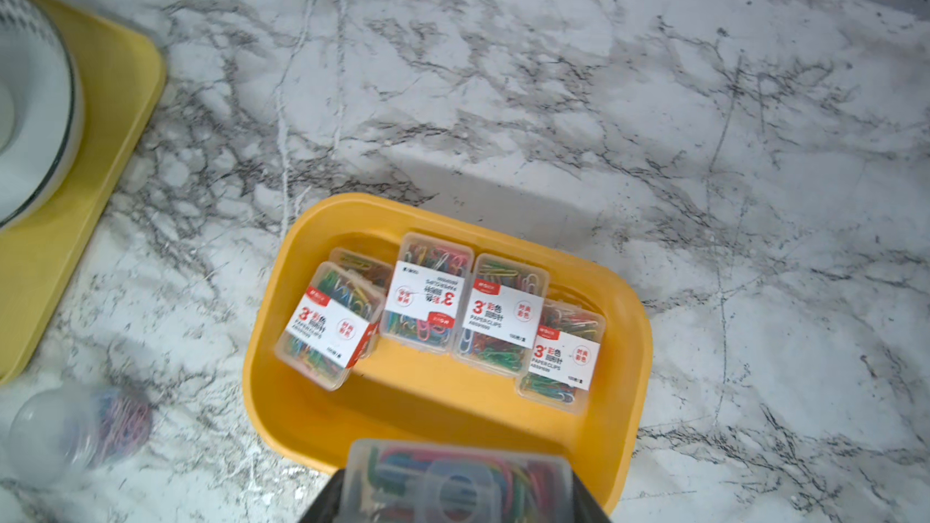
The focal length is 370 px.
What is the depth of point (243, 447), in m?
0.292
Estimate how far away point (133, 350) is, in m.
0.304
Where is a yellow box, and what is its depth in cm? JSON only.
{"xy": [411, 394], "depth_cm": 29.1}
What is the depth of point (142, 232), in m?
0.315
